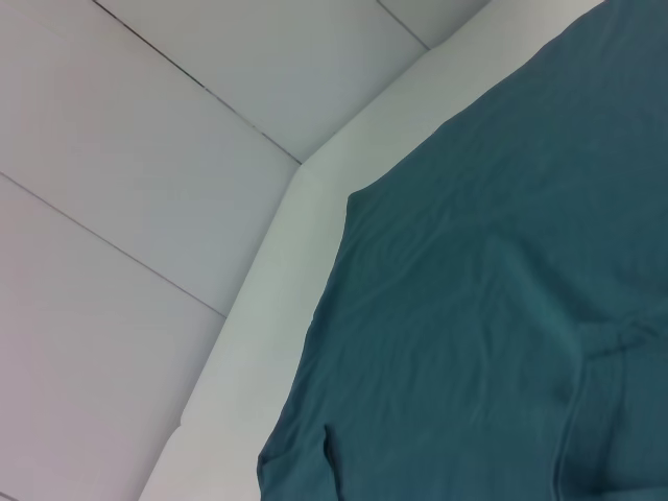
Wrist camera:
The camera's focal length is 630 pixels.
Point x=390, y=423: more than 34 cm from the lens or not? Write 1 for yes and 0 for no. 1
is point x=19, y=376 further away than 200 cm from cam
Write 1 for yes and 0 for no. 0
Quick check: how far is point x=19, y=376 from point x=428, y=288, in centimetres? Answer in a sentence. Point x=19, y=376 and point x=428, y=288 sit about 62.5 cm from each other.
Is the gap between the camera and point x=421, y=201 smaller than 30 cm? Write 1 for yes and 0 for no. 0
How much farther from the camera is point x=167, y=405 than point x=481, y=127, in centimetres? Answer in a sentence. The distance from the camera to point x=167, y=405 exceeds that to point x=481, y=127 by 32.0 cm.
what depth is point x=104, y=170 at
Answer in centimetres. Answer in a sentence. Relative to the camera, point x=104, y=170 sits at a depth of 105.9 cm.
